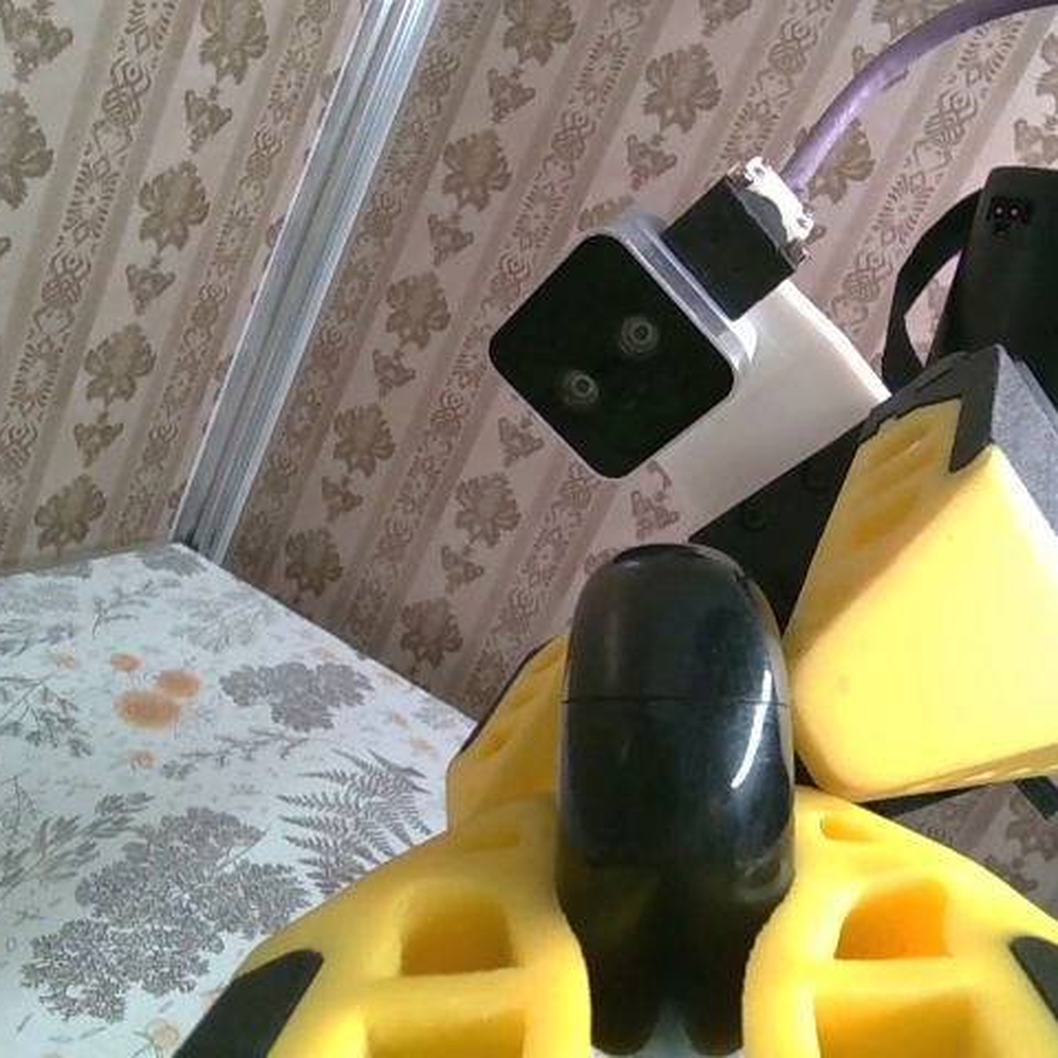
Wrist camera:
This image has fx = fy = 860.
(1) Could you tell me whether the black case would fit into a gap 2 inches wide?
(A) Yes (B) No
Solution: A
